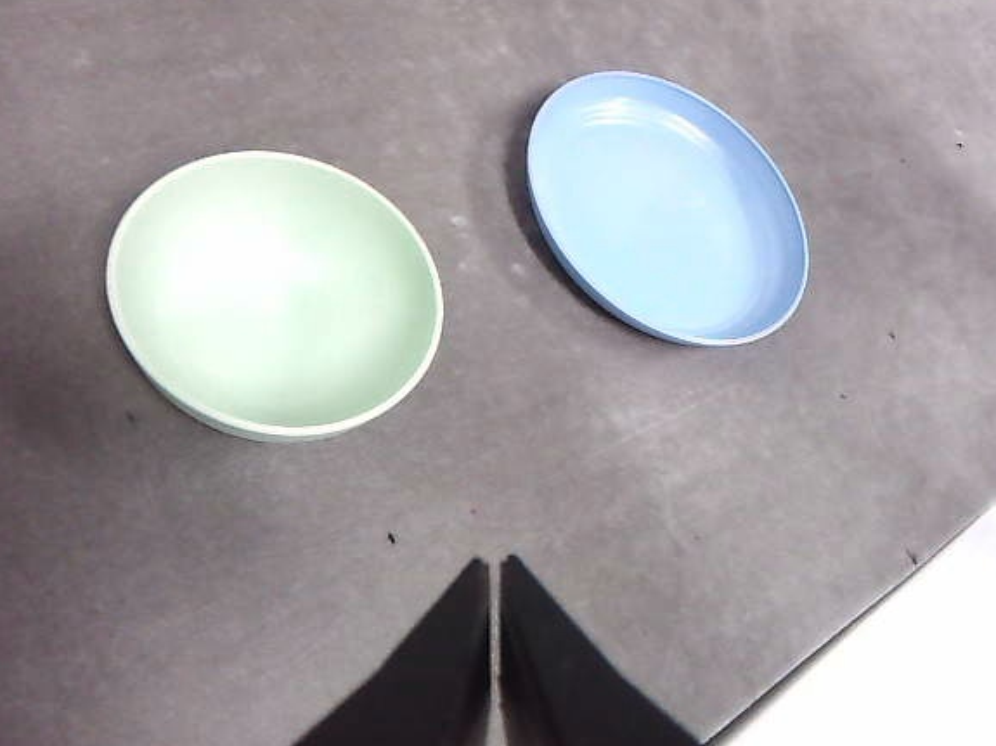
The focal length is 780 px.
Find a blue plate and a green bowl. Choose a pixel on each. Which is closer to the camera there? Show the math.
Blue plate: at (666, 210), depth ~ 51.7 cm
Green bowl: at (272, 288), depth ~ 38.1 cm
Depths: 38.1 < 51.7
Closer to the camera: green bowl
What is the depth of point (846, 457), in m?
0.491
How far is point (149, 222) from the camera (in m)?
0.326
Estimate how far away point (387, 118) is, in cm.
46.4
